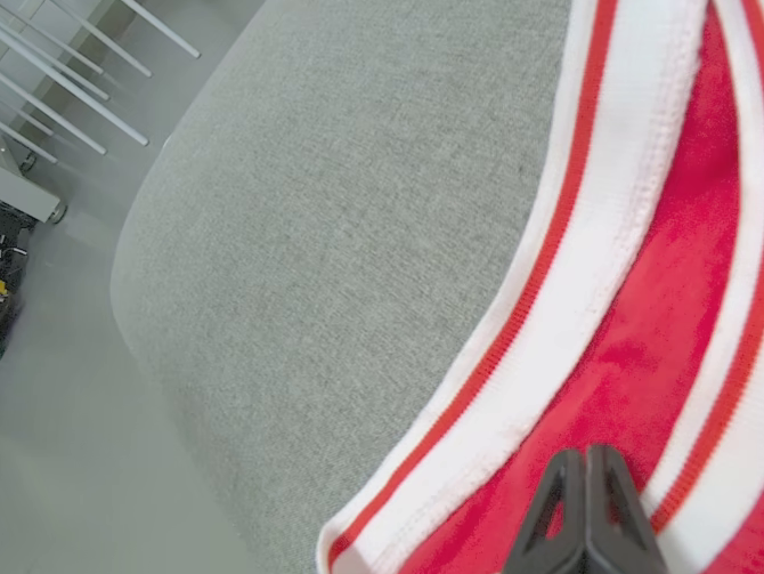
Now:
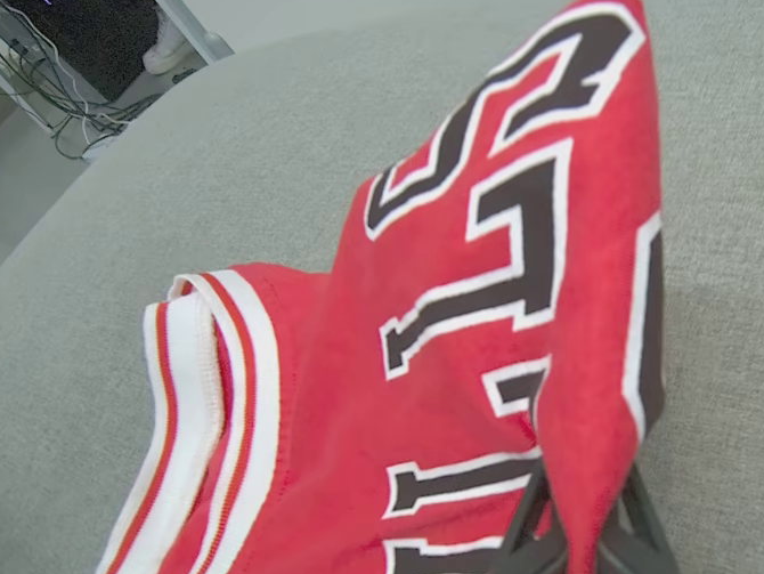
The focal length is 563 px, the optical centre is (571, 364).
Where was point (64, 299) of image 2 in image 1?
[340, 46]
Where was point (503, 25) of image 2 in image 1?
out of view
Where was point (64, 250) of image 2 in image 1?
out of view
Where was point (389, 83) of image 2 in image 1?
out of view
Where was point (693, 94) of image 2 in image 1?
out of view
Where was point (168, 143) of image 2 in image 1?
out of view
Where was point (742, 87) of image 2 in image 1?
out of view
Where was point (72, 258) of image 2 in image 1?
out of view
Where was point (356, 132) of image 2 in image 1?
out of view
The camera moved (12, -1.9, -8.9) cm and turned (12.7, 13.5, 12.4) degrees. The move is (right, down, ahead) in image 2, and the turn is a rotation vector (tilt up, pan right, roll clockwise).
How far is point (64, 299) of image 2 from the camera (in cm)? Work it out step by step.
Match in image 1: (340, 46)
Lens distortion: too large to triangulate
Estimated depth ≈ 33.5 cm
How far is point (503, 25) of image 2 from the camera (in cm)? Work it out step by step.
Match in image 1: out of view, so can't triangulate
Estimated depth ≈ 32.5 cm
